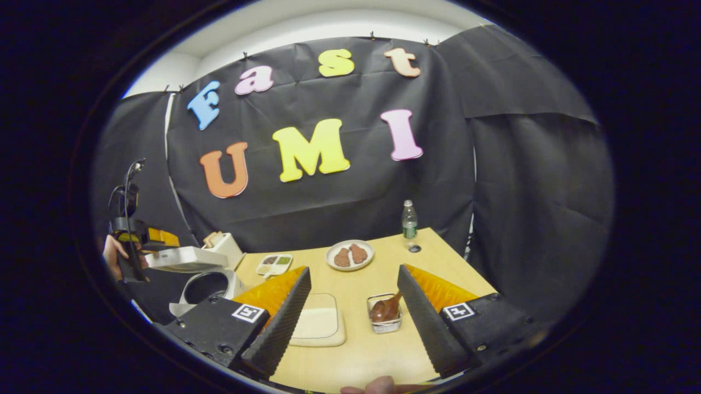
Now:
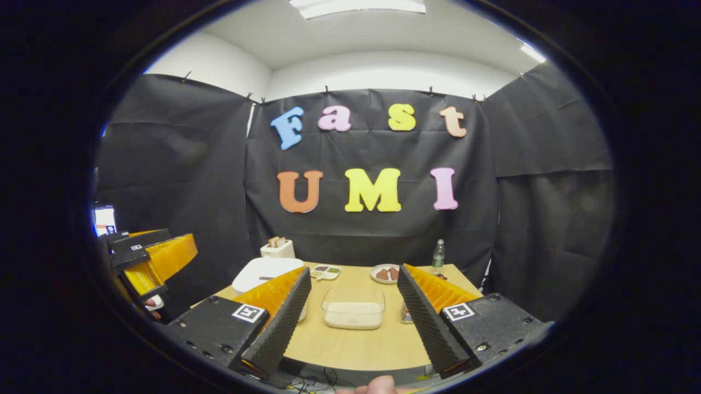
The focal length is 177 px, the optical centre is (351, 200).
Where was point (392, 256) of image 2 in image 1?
[352, 228]
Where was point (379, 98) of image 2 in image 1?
[307, 49]
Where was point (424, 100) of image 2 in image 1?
[364, 44]
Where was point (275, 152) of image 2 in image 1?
[194, 136]
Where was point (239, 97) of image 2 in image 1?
[156, 94]
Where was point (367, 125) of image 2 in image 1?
[293, 78]
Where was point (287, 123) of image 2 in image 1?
[203, 101]
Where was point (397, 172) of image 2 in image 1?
[338, 122]
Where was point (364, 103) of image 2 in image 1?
[288, 57]
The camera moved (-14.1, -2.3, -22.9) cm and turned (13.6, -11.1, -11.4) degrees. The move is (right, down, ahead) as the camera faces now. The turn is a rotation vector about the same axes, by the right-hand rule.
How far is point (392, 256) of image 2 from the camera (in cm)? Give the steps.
Same point in image 1: (352, 228)
Lens distortion: too large to triangulate
Depth ≈ 108.1 cm
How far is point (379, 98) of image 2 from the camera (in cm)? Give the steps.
Same point in image 1: (307, 49)
Lens distortion: too large to triangulate
Depth ≈ 116.6 cm
